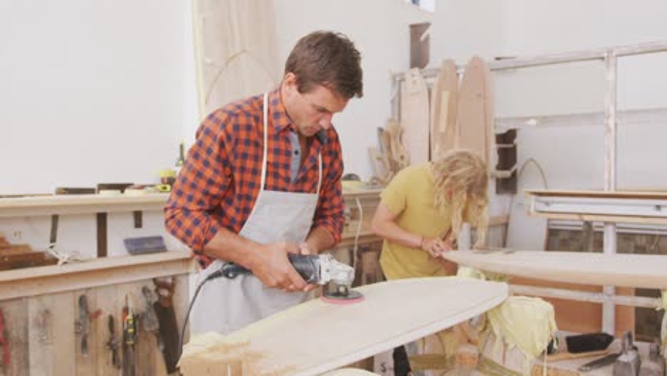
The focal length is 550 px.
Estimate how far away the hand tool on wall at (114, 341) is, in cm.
234.2
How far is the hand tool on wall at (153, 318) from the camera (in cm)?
246.3
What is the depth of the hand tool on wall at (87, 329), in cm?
224.6
